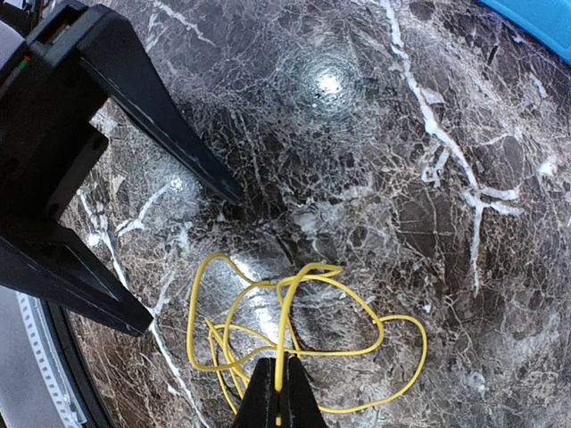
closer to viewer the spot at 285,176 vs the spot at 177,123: the spot at 177,123
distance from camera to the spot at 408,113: 14.4 centimeters
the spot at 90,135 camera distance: 11.9 centimeters
